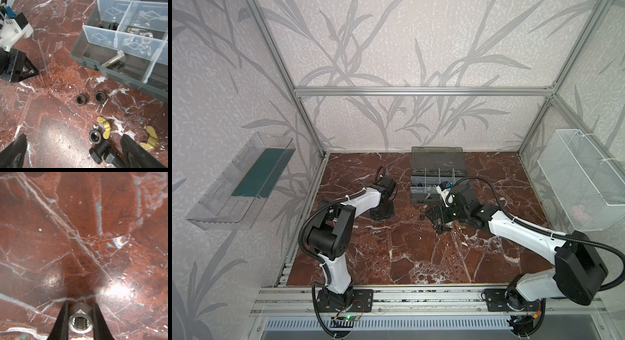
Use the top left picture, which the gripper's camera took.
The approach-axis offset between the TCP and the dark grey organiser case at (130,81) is 7.9 cm.
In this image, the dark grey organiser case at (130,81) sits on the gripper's right.
